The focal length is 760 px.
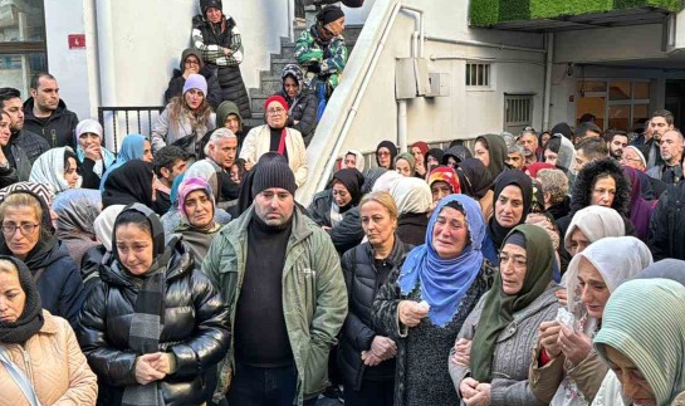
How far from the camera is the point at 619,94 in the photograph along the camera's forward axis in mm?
18386

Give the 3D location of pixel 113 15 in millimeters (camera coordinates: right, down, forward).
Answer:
(-2642, -2162, 8948)

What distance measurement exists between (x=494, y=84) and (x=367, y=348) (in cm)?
1164

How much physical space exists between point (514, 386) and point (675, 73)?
63.8ft

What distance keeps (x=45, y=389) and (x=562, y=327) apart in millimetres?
2243

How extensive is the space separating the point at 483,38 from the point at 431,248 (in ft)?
37.5

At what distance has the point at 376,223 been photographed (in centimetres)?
430

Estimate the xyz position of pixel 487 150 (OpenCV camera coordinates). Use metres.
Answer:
(1.55, -0.56, 8.14)

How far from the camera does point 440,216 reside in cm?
389

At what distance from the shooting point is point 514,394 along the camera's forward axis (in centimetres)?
318

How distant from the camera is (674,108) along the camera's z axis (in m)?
21.1

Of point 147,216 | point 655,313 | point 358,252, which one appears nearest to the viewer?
point 655,313

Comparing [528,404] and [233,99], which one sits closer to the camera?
[528,404]

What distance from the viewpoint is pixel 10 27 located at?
8809mm

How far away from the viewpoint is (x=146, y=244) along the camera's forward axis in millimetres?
3725

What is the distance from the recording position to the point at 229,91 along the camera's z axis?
383 inches

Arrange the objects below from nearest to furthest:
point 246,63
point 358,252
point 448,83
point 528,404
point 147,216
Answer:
1. point 528,404
2. point 147,216
3. point 358,252
4. point 246,63
5. point 448,83

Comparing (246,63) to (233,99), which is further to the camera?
(246,63)

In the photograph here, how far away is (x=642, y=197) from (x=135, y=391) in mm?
4181

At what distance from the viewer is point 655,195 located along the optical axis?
635 cm

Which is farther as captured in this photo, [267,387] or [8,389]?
[267,387]

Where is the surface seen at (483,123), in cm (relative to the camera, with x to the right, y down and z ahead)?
(274, -154, 1485)

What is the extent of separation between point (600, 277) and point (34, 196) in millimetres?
2823
